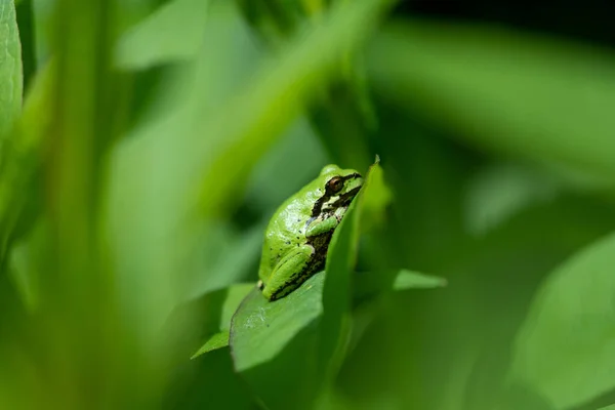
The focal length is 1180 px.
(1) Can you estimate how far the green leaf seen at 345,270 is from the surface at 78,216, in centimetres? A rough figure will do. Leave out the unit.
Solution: 7
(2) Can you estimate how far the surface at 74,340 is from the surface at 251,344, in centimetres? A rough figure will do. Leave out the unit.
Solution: 5
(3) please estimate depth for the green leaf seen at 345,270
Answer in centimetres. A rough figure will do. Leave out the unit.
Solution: 24
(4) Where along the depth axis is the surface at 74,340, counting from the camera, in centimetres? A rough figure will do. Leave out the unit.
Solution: 27
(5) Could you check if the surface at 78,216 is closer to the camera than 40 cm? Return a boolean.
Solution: true
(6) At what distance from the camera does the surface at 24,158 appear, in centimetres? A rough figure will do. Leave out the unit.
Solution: 27
